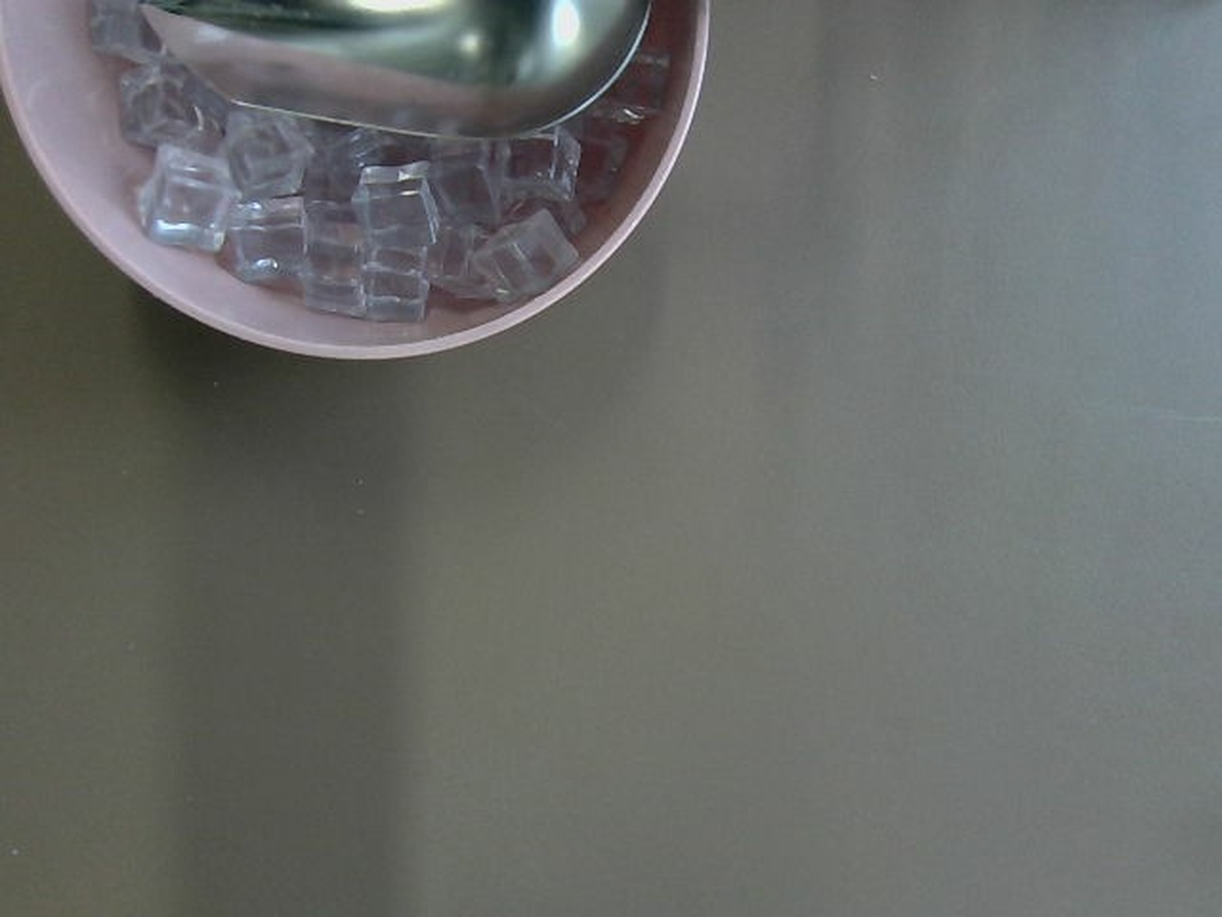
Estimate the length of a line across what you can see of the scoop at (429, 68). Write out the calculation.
True span: about 13.1 cm
Endpoints: (191, 68), (621, 68)
Apparent span = 621 - 191 = 430 px
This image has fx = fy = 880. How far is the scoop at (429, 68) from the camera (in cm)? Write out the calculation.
Depth = focal length * true span / apparent span = 880 * 13.1 / 430 = 26.8 cm
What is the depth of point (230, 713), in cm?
34.8
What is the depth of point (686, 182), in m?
0.35
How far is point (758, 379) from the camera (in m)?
0.35
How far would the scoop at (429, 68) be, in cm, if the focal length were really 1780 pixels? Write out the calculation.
Depth = focal length * true span / apparent span = 1780 * 13.1 / 430 = 54.2 cm
